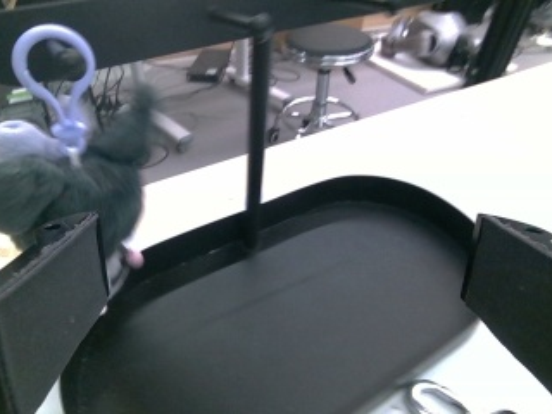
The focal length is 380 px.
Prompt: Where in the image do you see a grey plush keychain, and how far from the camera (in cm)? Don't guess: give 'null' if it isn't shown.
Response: 57,183, 14 centimeters

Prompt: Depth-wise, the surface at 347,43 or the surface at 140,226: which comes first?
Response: The surface at 140,226

